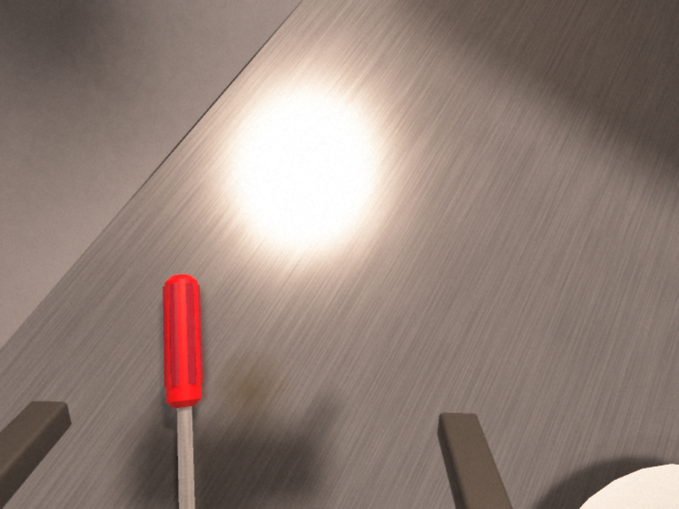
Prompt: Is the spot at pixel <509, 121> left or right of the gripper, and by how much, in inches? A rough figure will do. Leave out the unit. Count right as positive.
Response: 5

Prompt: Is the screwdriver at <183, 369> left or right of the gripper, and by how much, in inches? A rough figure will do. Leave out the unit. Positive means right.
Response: -2

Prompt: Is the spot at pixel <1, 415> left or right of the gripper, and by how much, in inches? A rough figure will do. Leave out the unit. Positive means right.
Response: -5

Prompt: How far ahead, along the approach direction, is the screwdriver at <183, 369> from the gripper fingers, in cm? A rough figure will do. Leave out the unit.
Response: 7

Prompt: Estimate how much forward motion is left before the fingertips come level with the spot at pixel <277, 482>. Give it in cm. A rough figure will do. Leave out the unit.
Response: 6

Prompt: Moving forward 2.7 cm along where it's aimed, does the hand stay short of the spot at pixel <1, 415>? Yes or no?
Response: Yes

